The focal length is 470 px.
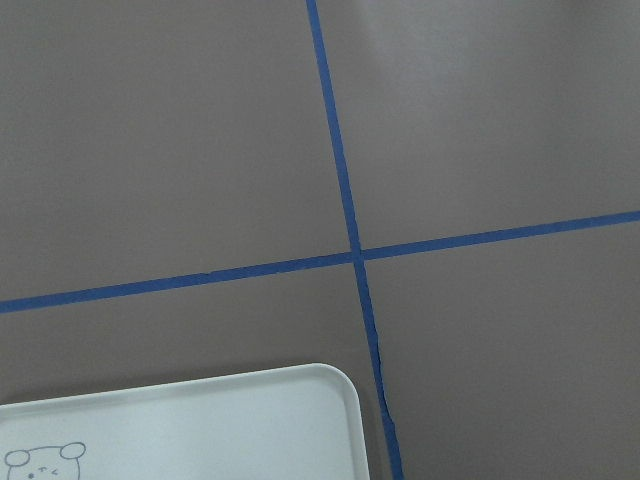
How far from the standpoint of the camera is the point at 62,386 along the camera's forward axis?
373 millimetres

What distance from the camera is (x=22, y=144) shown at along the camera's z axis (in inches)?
16.40

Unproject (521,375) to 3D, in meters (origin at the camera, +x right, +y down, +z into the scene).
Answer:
(0.177, 0.117, 0.408)

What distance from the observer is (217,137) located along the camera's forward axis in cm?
43.5

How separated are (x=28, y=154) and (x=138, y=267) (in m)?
0.15

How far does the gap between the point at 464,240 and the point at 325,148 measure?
0.16 metres

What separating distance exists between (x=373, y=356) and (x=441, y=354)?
6.0cm

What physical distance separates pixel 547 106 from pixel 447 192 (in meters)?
0.15

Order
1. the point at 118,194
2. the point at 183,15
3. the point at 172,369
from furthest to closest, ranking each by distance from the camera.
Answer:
the point at 183,15, the point at 118,194, the point at 172,369

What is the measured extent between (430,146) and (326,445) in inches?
11.31

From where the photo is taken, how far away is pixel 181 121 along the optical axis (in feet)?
1.43

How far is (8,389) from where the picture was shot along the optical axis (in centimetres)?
36.9

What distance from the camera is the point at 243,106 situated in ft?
1.46

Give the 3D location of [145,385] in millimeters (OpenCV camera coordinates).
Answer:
(-143, 116, 379)

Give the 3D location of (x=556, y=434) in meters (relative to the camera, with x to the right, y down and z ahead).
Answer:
(0.203, 0.165, 0.399)

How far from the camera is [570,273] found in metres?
0.43

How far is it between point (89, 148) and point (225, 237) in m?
0.15

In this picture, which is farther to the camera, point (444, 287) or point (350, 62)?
point (350, 62)

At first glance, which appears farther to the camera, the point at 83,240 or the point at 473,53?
the point at 473,53

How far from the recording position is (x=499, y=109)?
0.47 metres

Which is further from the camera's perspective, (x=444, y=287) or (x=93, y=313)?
(x=444, y=287)

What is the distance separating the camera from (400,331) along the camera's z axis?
0.41 m

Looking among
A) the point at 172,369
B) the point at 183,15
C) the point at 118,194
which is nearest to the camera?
the point at 172,369
